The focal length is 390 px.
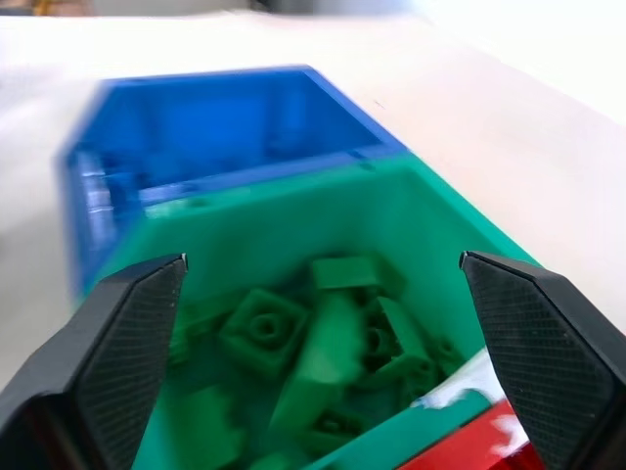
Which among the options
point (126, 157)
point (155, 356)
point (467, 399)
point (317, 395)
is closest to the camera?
point (155, 356)

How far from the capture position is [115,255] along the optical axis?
160 millimetres

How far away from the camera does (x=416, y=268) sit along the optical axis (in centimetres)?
21.0

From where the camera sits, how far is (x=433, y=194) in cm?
19.4

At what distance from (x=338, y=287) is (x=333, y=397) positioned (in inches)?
2.16

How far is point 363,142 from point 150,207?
0.13 meters

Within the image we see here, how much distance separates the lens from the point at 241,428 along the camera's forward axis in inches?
6.49

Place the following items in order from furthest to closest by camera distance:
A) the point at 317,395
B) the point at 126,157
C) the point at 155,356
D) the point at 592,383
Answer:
the point at 126,157
the point at 317,395
the point at 155,356
the point at 592,383

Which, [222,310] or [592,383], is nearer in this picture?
[592,383]

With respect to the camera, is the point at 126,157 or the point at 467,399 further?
the point at 126,157

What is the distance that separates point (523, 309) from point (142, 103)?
0.788ft

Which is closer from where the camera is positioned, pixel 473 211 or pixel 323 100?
pixel 473 211

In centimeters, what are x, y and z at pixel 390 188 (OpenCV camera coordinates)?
(4.5, -2.5, 21.0)

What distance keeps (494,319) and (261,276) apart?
0.431 ft

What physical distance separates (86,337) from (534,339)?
0.08m

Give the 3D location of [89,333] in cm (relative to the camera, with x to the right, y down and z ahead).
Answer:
(-3.5, 1.6, 6.1)

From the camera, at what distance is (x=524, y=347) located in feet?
0.24

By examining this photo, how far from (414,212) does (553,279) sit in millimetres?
134

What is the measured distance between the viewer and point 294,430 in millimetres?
169

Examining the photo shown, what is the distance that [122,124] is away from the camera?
0.788 ft

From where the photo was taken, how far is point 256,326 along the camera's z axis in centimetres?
18.7

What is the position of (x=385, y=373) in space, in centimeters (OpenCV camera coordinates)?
(3.6, 6.5, 17.9)

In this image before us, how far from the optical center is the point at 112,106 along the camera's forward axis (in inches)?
9.10
